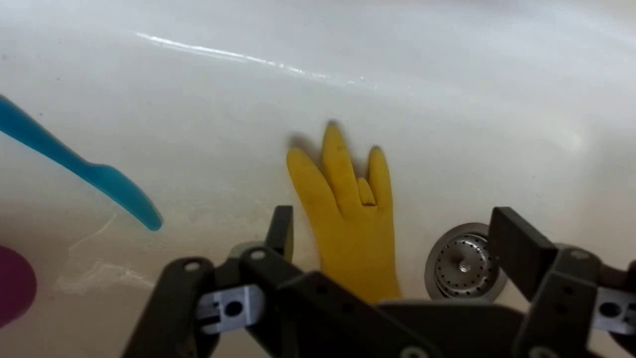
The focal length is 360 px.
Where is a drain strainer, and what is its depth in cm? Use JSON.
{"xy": [464, 275], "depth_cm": 43.5}
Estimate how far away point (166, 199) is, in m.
0.343
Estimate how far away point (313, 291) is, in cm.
9.1
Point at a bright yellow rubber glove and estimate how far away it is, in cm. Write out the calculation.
Position in the image: (348, 203)
Edge pixels: (312, 228), (392, 202)
Size in pixels = √((392 − 312)² + (228 − 202)²) = 84 px
True size ≈ 8.8 cm
Depth = focal length × true size ÷ size in pixels = 360 × 8.8 ÷ 84 = 37.7 cm
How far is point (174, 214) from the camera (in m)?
0.347
